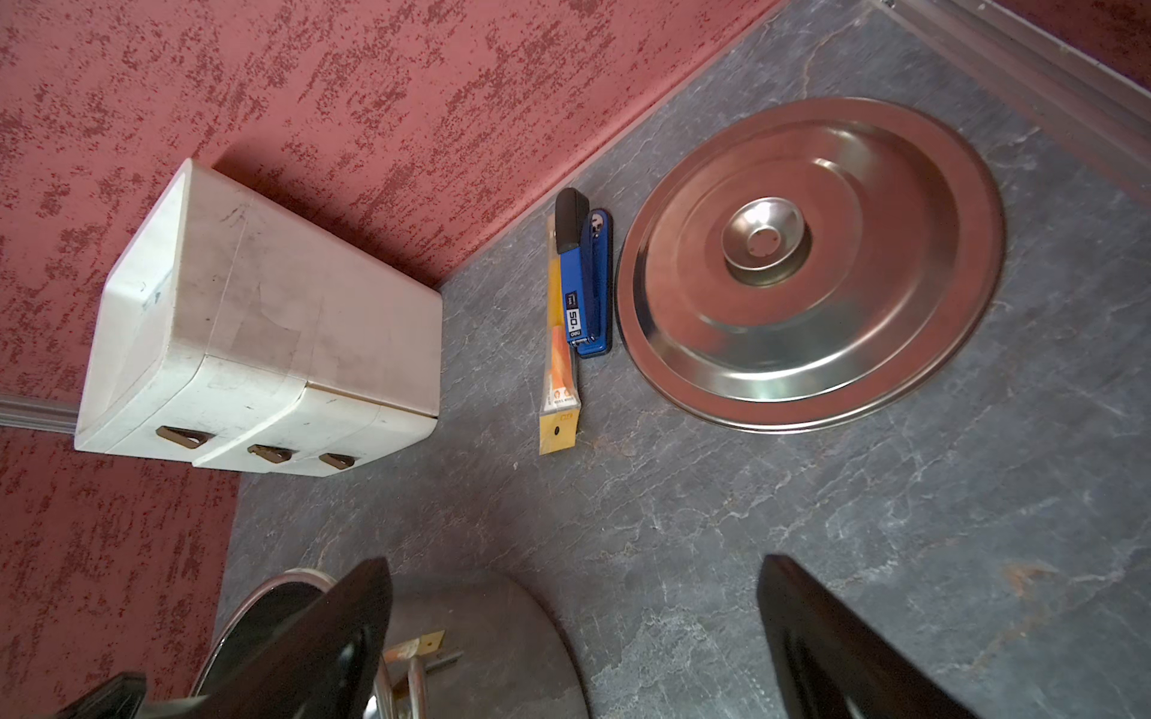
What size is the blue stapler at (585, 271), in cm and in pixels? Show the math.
Actual span ≈ 14.8 cm
Opposite edges: (582, 194), (589, 356)
Span in pixels = √((589 - 582)² + (356 - 194)²) = 162 px
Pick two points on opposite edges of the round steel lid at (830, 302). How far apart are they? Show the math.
Actual span ≈ 25.3 cm
Opposite edges: (735, 124), (884, 403)
Span in pixels = √((884 - 735)² + (403 - 124)²) = 316 px
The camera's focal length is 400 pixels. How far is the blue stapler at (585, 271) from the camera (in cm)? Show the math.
Depth = focal length × actual span / span in pixels = 400 × 14.8 / 162 = 36.5 cm
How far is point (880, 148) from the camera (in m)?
0.287
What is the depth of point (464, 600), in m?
0.289
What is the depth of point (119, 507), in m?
0.660
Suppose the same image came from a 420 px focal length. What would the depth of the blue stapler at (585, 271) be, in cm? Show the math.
Depth = focal length × actual span / span in pixels = 420 × 14.8 / 162 = 38.4 cm
